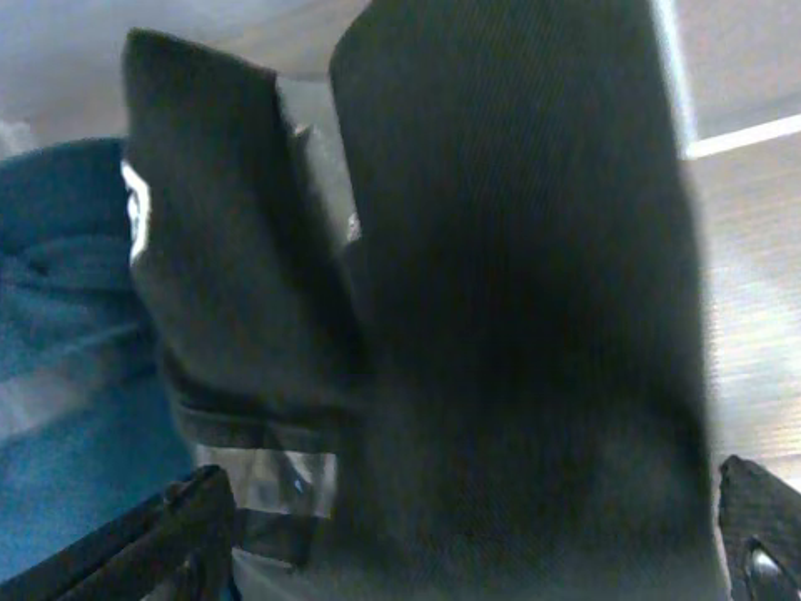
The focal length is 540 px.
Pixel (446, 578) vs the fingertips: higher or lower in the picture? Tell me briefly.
Pixel (446, 578) is lower in the picture.
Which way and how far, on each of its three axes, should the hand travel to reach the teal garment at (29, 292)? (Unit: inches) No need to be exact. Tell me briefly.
About 4 inches left, 1 inch up and 2 inches forward.
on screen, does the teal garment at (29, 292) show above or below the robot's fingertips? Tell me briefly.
In the camera image, the teal garment at (29, 292) is above the robot's fingertips.
